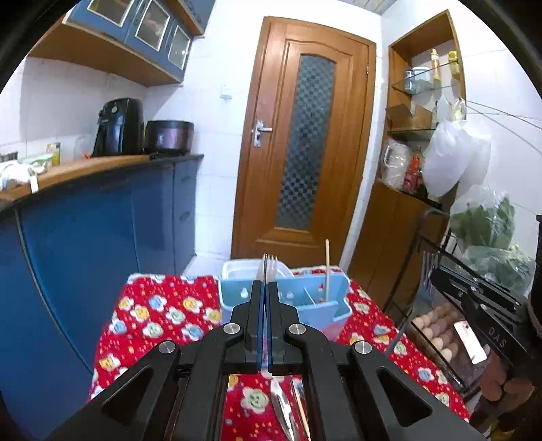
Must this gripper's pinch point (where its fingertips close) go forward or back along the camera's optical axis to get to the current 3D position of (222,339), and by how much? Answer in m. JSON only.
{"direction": "back", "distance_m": 0.062}

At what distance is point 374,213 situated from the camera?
1.215 m

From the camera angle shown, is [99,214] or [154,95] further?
[154,95]

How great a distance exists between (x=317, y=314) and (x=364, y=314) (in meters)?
0.245

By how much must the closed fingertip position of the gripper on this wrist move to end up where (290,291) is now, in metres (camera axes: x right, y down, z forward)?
(0.036, 0.052, 0.172)

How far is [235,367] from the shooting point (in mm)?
64

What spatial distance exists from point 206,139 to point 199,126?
0.367 ft

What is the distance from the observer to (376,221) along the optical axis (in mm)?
1185

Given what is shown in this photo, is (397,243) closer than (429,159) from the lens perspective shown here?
No

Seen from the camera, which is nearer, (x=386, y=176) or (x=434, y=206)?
(x=434, y=206)

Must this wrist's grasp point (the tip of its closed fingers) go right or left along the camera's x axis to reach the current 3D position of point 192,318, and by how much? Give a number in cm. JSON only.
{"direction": "left", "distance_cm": 14.0}

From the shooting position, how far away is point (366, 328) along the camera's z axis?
1.223 ft

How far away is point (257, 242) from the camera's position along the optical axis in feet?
5.084

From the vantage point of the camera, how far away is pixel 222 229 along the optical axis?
60.81 inches

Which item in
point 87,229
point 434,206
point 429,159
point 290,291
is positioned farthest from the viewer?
point 434,206

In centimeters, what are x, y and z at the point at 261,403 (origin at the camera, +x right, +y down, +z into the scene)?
(-0.7, 23.0, 21.3)

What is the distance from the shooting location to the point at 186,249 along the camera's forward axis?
1.384m

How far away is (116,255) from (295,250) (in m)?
1.233

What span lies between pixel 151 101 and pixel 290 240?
1.500m

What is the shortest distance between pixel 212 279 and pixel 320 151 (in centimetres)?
118.6

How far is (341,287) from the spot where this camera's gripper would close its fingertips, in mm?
225

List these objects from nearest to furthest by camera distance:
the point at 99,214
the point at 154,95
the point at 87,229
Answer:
the point at 87,229
the point at 99,214
the point at 154,95

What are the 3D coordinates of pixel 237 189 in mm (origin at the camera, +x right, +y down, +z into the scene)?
(-200, -292, 1402)

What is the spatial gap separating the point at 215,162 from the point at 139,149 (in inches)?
23.38

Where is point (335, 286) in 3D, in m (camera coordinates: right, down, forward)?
(0.111, 0.086, 0.316)

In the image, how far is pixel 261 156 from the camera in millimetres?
1318

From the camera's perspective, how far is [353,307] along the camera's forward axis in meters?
0.439
